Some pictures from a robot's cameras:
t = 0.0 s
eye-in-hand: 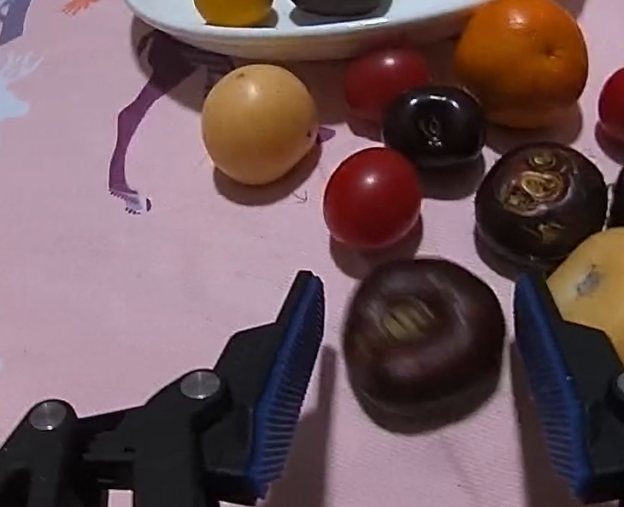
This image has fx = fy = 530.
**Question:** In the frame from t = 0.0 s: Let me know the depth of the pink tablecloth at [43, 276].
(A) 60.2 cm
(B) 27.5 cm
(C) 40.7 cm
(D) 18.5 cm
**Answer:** D

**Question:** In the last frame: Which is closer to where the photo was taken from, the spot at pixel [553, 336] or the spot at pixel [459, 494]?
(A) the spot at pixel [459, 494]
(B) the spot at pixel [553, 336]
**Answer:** B

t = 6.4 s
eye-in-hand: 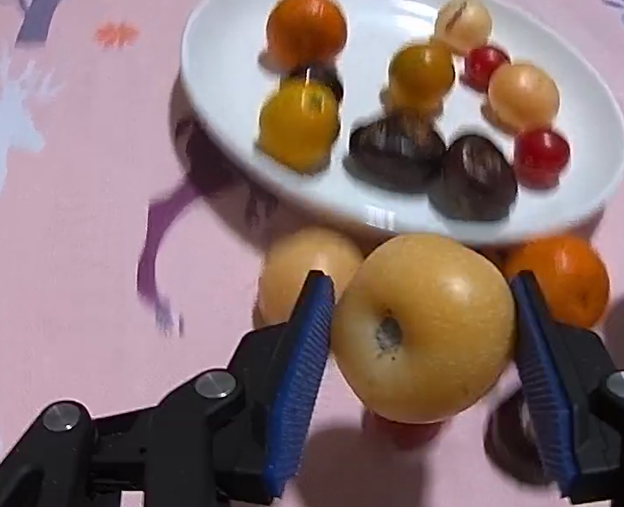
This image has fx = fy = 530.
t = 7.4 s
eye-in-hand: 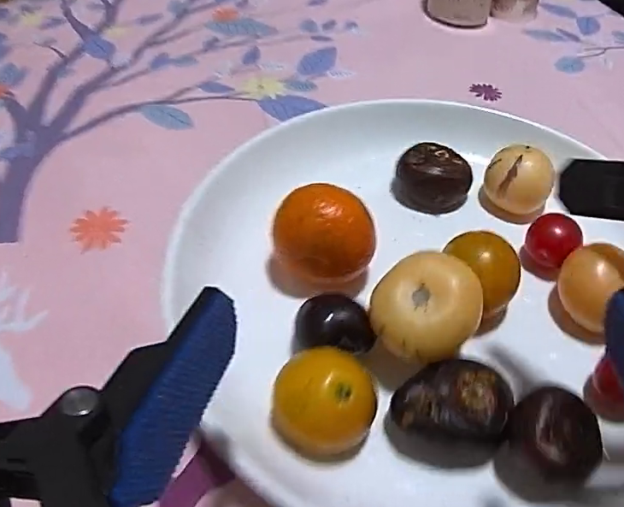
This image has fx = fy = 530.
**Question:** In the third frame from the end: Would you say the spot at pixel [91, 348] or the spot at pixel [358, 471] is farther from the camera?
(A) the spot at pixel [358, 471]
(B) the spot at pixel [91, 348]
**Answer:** B

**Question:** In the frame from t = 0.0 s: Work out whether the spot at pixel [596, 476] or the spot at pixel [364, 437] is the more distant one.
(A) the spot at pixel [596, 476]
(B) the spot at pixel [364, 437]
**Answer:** B

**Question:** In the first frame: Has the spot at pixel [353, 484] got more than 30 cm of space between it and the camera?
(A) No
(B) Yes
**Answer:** A

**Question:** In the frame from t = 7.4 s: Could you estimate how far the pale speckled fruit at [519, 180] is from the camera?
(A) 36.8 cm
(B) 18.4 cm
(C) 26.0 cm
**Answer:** C

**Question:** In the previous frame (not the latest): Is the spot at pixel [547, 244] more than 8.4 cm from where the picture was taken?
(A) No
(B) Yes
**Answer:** B

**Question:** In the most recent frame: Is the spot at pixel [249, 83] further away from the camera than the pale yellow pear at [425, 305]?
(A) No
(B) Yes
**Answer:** B

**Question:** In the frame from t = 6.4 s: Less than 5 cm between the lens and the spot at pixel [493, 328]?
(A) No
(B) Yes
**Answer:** A

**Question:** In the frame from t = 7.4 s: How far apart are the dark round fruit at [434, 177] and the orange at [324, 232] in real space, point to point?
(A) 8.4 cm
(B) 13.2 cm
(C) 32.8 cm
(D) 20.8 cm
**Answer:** A

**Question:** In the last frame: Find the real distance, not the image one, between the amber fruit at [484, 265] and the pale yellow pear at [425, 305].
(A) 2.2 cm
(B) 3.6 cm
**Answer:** B

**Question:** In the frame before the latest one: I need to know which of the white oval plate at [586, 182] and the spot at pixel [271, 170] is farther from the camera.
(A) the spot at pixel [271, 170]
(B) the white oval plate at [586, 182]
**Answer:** B

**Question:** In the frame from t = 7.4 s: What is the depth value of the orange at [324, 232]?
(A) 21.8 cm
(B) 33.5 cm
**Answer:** A

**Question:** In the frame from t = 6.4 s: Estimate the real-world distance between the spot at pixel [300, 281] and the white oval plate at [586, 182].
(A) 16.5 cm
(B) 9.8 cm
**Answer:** A

